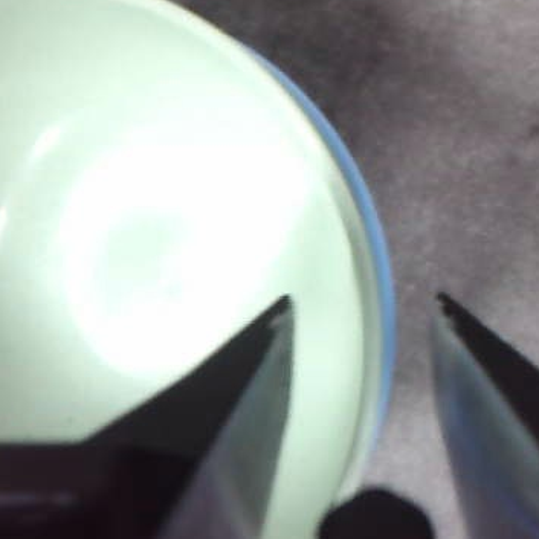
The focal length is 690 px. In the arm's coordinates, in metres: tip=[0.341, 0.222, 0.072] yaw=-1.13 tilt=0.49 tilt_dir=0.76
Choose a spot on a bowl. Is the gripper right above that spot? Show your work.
Bowl: at (100, 182)
Going straight down, the gripper lands at: (364, 312)
Error right in the image ≈ -0.084 m
Error up in the image ≈ 0.030 m
Image right, in the arm's axes = (cos(yaw), sin(yaw)) = (cos(-1.13), sin(-1.13)) = (0.427, -0.904)
Image up, in the arm's axes = (-sin(yaw), cos(yaw)) = (0.904, 0.427)
Move = error right × image right + error up × image up = -0.084 × (0.427, -0.904) + 0.030 × (0.904, 0.427) = (-0.009, 0.089) m
New position = tip + move = (0.341, 0.222) + (-0.009, 0.089) = (0.332, 0.311) m
Distance to move = √((-0.009)² + 0.089²) = 0.089 m
Lined up (within 0.02 m)? 0.089 ≥ 0.02, so no
